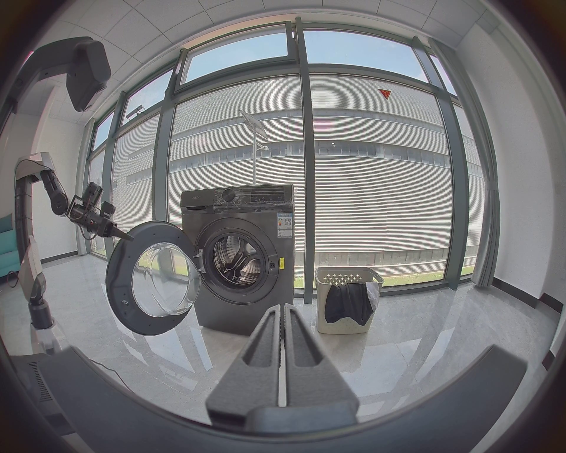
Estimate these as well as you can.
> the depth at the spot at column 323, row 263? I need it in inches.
~47.7 inches.
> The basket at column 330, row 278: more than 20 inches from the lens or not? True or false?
True.
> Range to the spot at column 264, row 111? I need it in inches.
~45.2 inches.
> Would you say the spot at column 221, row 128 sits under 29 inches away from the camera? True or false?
False.
